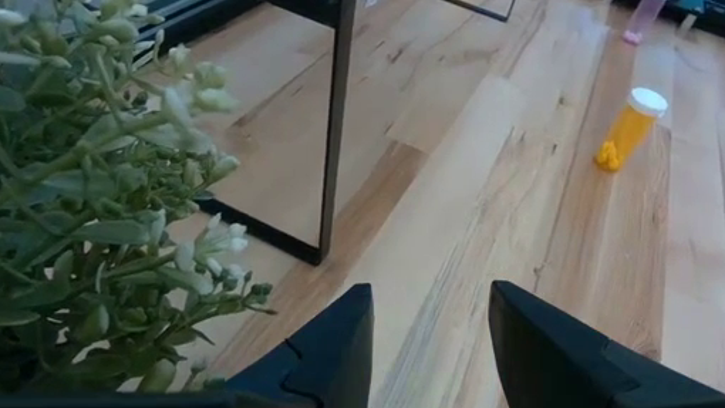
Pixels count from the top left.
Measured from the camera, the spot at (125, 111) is 4.4 in away.
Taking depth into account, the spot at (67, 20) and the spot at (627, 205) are 13.6 in apart.
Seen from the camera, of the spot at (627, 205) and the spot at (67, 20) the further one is the spot at (627, 205).
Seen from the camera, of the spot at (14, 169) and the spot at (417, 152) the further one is the spot at (417, 152).
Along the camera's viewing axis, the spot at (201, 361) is 8.3 in out.
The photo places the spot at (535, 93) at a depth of 16.6 in.
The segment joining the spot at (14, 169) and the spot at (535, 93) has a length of 16.1 in.
